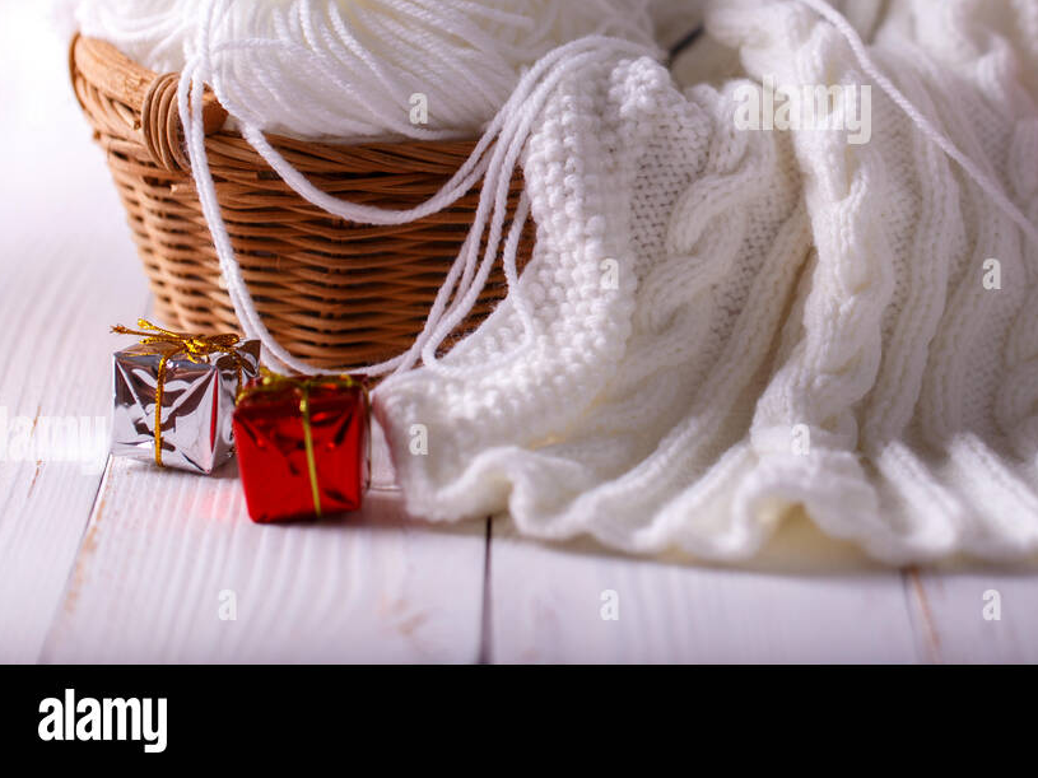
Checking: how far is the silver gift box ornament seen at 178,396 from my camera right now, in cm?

55.2 centimeters

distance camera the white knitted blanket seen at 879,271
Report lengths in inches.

22.6 inches

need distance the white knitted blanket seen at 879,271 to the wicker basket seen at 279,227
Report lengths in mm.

138 millimeters

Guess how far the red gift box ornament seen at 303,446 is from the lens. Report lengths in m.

0.534 meters

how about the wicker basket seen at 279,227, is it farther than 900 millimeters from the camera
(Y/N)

N

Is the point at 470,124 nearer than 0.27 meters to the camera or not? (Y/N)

N

